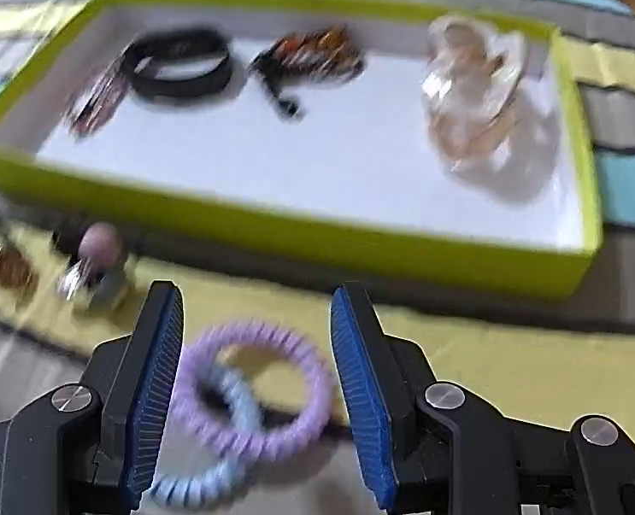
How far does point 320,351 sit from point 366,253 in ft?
0.126

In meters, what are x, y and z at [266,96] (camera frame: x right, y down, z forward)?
(-0.026, -0.082, 0.259)

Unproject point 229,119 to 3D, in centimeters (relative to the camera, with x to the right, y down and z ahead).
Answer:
(-4.3, -6.7, 24.9)

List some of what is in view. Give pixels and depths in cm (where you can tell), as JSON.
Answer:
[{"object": "dark bead bracelet", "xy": [317, 50]}, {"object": "green-rimmed white tray", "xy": [291, 230], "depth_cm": 18.7}, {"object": "pink-topped clip", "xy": [95, 264], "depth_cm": 18.0}, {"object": "black band", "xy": [178, 63]}]

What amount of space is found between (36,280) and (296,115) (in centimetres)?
14.4

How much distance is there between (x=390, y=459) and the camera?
75 millimetres

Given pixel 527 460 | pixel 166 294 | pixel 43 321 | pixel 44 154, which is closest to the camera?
pixel 527 460

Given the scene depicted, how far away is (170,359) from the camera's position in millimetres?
99

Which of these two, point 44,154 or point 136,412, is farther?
point 44,154

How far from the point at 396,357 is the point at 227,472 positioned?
0.087 meters

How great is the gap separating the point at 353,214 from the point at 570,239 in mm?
91

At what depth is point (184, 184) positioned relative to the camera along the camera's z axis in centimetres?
22.7

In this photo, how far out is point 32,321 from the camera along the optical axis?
0.622 feet

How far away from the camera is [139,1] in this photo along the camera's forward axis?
28.6cm

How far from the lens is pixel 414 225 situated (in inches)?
8.38

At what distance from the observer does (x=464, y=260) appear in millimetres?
179

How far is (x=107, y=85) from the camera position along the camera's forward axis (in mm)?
263

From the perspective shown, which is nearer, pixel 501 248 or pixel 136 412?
pixel 136 412
